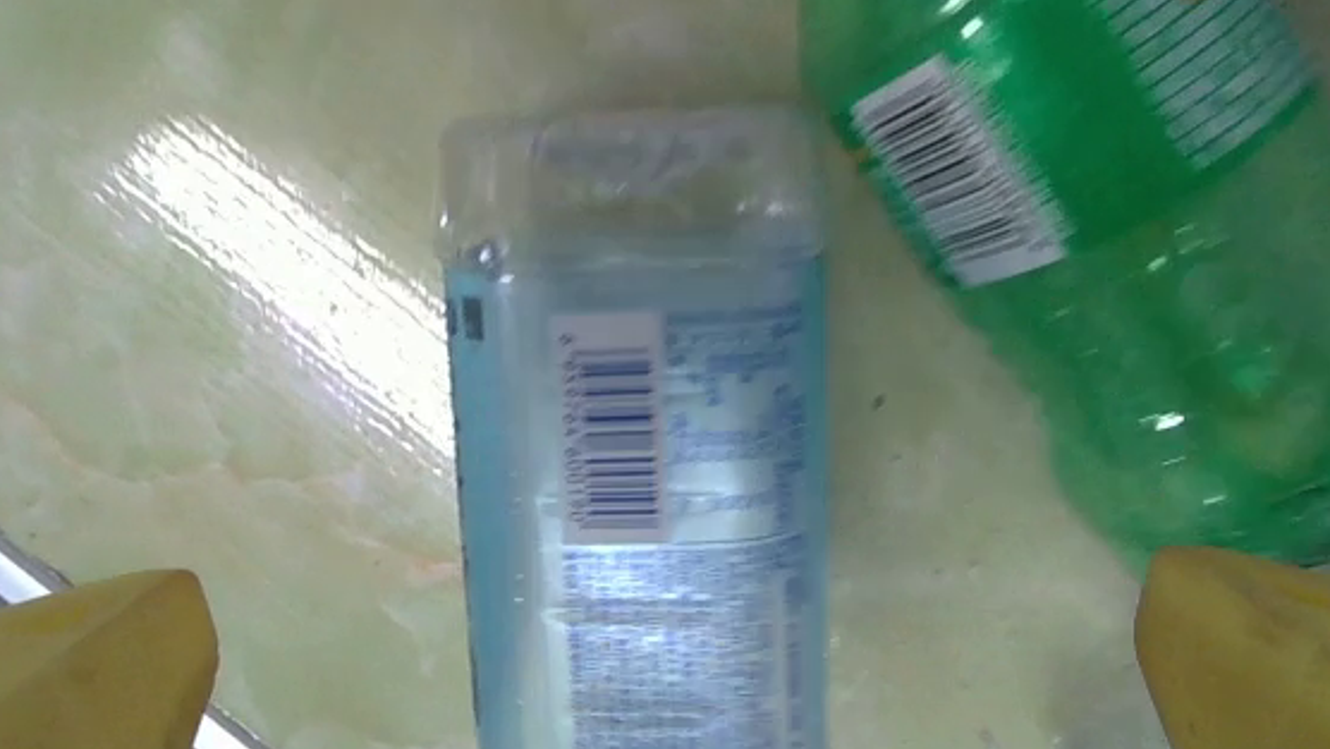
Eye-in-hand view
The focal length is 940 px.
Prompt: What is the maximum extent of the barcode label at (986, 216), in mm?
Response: 32 mm

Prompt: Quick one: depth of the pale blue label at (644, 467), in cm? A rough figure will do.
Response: 13 cm

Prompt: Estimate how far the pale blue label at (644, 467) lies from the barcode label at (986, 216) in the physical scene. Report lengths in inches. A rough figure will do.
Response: 2 in

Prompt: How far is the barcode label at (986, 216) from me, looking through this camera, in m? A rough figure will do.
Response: 0.13 m

